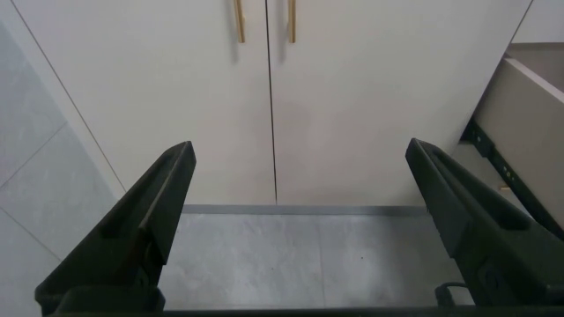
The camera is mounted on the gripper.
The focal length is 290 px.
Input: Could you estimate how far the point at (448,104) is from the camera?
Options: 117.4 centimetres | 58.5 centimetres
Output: 58.5 centimetres
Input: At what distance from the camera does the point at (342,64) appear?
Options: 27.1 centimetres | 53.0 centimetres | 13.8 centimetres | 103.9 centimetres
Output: 53.0 centimetres
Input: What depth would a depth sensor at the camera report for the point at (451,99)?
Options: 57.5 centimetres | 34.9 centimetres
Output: 57.5 centimetres
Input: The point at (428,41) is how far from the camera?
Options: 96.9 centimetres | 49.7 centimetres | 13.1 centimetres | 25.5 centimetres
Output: 49.7 centimetres
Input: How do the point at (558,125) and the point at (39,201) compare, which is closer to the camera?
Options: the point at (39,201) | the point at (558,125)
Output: the point at (558,125)
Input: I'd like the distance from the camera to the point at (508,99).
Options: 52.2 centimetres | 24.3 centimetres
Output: 52.2 centimetres
